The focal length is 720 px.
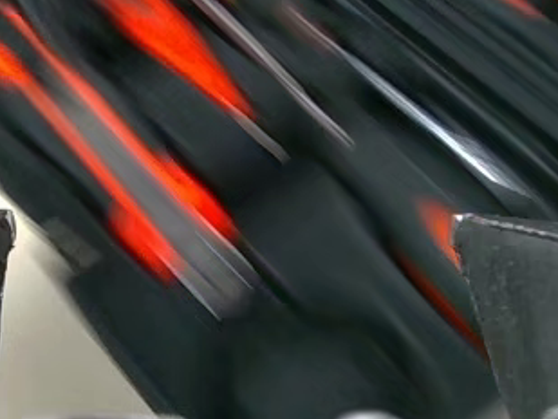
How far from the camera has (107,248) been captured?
19.9 cm

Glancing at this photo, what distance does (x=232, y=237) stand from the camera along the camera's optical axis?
202 mm

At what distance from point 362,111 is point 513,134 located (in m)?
0.043

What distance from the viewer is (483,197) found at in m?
0.209

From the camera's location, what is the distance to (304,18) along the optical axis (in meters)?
0.240

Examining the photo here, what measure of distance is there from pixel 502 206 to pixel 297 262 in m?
0.060

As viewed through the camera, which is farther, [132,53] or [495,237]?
[132,53]

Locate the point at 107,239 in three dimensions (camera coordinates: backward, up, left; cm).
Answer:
(-20.1, -0.8, 4.9)

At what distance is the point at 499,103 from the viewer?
220 millimetres

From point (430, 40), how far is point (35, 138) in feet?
0.426

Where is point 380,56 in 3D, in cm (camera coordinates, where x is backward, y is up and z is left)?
(-23.4, 4.9, -3.1)

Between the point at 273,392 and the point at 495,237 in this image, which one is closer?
the point at 495,237

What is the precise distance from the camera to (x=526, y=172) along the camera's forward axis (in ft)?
0.700

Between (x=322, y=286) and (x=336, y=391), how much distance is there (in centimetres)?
2.8

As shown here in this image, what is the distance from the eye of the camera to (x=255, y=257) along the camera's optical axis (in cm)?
19.9

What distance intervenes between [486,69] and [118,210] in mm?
118

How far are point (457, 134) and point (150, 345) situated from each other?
110 millimetres

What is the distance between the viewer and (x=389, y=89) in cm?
22.8

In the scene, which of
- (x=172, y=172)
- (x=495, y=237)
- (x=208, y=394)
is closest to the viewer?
(x=495, y=237)

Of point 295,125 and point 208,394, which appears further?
point 295,125

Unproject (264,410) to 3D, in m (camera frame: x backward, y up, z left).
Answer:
(-0.179, -0.050, 0.004)

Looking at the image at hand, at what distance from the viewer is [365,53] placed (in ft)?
0.768

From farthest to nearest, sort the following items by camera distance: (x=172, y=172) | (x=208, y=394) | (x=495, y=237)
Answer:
(x=172, y=172), (x=208, y=394), (x=495, y=237)
